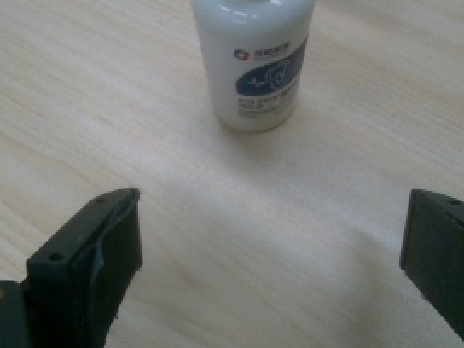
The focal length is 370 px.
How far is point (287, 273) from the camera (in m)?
0.119
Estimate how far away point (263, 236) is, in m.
0.123
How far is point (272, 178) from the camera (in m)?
0.129
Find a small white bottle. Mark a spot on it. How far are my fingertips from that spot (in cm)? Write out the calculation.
Where the fingertips would meet: pixel (265, 205), depth ≈ 11.2 cm
Small white bottle: pixel (256, 52), depth ≈ 9.1 cm
Ahead = object depth − fingertip depth = 9.1 − 11.2 = -2.1 cm
Right of the fingertips ≈ -0.4 cm
Down from the fingertips ≈ -3.9 cm
Distance = √(ahead² + right² + down²) = √((-2.1)² + (-0.4)² + (-3.9)²) = 4.4 cm
